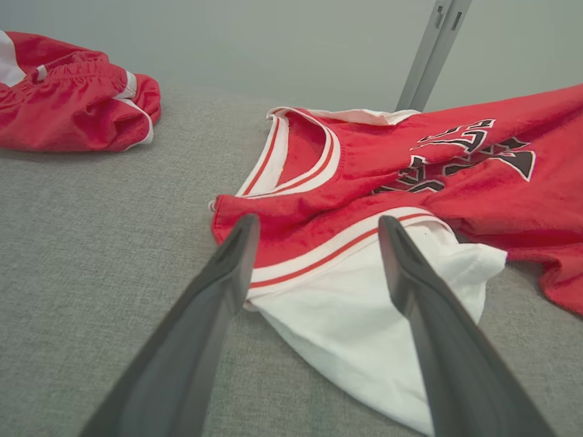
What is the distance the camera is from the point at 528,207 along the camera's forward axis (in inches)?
8.19

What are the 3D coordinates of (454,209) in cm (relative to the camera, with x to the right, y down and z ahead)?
(12.1, -0.7, 21.2)

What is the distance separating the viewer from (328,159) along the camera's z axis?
0.798 ft

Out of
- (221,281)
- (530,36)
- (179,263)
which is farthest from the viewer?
(530,36)

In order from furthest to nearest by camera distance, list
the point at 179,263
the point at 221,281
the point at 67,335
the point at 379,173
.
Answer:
the point at 379,173, the point at 179,263, the point at 67,335, the point at 221,281

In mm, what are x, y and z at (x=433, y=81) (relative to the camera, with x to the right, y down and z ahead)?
(334, -321, 658)

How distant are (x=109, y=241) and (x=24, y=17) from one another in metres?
0.785

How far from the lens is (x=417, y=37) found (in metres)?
0.593

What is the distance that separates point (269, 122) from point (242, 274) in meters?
0.280

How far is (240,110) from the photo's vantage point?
13.69 inches

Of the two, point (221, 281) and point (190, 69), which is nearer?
point (221, 281)

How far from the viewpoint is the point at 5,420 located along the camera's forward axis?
0.417 ft

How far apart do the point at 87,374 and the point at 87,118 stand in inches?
7.14

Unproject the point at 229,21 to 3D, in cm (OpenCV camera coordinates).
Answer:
(-12.8, -41.2, 60.6)

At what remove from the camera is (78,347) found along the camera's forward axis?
14.9cm

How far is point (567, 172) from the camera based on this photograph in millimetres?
222

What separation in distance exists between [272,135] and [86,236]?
0.171m

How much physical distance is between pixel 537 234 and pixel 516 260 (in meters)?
0.024

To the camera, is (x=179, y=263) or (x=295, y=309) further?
(x=179, y=263)

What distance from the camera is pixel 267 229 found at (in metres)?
0.190

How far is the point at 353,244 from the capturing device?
188mm

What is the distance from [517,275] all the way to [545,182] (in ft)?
0.261

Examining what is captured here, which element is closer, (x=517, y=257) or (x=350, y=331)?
(x=350, y=331)
